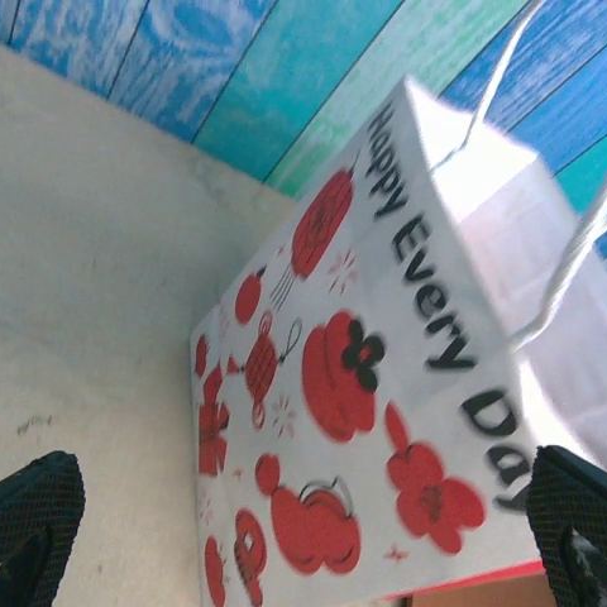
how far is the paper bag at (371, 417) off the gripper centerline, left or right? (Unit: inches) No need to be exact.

1 right

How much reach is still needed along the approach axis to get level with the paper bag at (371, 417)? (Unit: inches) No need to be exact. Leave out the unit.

3

